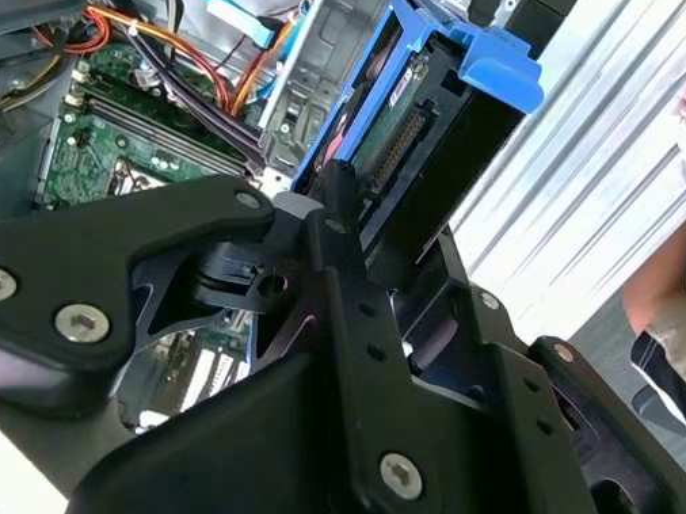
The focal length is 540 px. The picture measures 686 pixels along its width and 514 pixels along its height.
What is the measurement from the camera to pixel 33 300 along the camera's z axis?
0.067 metres

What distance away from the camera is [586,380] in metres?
0.112

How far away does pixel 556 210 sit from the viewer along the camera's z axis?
48.1 centimetres

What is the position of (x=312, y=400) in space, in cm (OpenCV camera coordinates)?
(-0.4, 2.1, 7.9)

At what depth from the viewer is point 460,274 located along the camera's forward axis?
0.134 m

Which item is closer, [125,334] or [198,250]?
[125,334]

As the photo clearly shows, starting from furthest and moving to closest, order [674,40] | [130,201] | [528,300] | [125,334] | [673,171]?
[528,300]
[673,171]
[674,40]
[130,201]
[125,334]

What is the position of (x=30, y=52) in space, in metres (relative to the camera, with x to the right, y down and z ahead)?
(-0.229, -0.150, 0.387)

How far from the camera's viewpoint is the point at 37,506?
0.204 feet

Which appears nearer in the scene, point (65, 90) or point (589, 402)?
point (589, 402)

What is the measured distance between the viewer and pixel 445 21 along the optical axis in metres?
0.135

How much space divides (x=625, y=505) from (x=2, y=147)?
42.3 cm

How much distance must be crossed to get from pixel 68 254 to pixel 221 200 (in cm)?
3.6

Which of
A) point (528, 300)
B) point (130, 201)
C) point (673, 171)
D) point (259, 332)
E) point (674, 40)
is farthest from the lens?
point (528, 300)

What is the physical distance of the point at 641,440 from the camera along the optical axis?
0.330 feet

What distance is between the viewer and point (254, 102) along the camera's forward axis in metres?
0.368

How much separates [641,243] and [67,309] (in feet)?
1.733

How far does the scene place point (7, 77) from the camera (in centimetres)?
41.5

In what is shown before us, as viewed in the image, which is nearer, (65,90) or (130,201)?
(130,201)

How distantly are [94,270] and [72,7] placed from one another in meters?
0.343

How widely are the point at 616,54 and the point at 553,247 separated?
17.3 centimetres

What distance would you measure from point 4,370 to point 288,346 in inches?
1.90

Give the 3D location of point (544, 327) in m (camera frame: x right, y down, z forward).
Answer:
(0.206, 0.072, 0.549)
